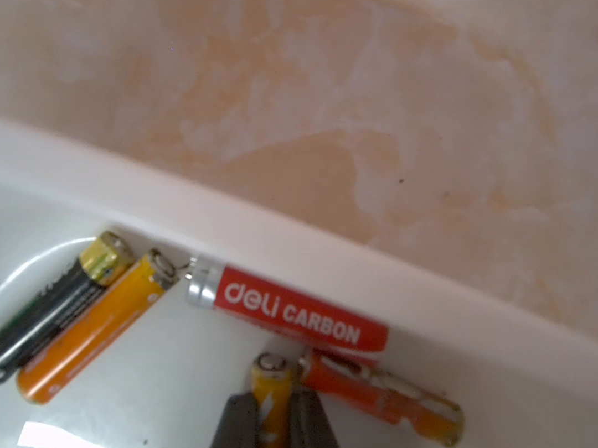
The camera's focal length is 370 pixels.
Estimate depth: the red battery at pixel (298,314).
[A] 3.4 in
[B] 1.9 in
[A] 3.4 in
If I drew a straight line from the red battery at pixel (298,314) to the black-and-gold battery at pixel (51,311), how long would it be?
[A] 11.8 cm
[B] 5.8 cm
[B] 5.8 cm
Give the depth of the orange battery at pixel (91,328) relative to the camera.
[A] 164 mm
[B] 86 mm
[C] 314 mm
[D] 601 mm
[B] 86 mm
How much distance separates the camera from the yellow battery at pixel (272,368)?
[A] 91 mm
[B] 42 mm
[A] 91 mm
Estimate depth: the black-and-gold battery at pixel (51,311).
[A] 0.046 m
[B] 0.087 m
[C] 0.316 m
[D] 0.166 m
[B] 0.087 m
